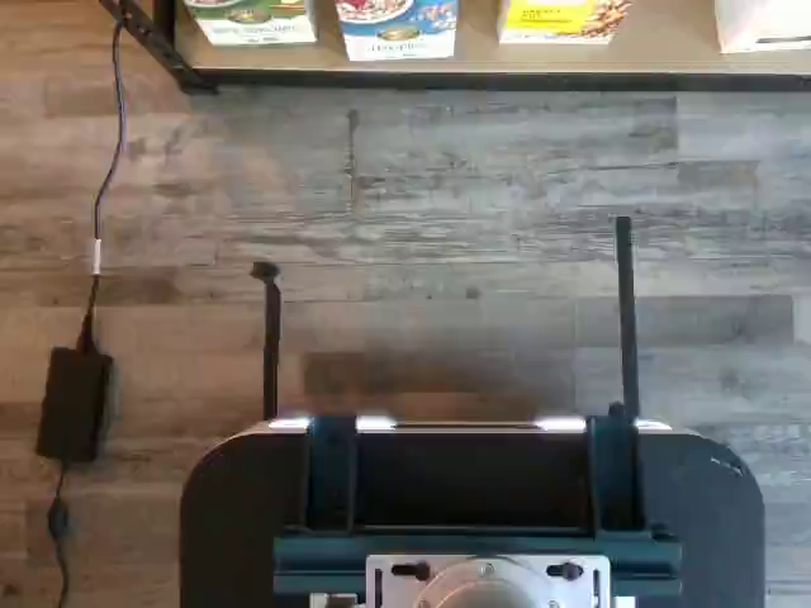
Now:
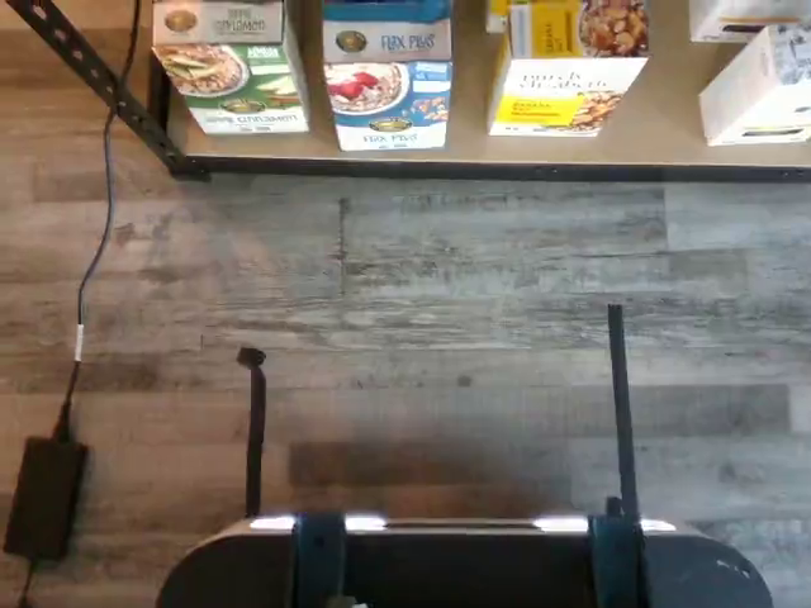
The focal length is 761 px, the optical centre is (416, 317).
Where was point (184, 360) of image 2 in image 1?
[200, 273]
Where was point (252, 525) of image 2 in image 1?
[270, 425]
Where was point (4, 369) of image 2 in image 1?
[26, 282]
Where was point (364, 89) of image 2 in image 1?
out of view
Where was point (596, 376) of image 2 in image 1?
[603, 288]
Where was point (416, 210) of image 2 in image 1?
[425, 123]
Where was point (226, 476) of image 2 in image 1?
[243, 384]
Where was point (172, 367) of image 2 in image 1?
[188, 281]
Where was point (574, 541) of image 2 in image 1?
[573, 439]
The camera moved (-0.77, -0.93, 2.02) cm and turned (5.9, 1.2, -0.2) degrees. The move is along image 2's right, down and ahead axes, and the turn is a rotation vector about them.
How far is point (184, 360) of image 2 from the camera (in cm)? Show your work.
In image 1: (200, 273)
Lens distortion: small
Without the rotation = (200, 273) rotated by (-5.9, -1.2, 0.2) degrees = (183, 351)
Disparity in y = 351 − 360 = -9 px, too small to triangulate
Depth by eye ≈ 97.3 cm
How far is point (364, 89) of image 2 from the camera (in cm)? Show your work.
In image 1: out of view, so can't triangulate
Depth by eye ≈ 77.0 cm
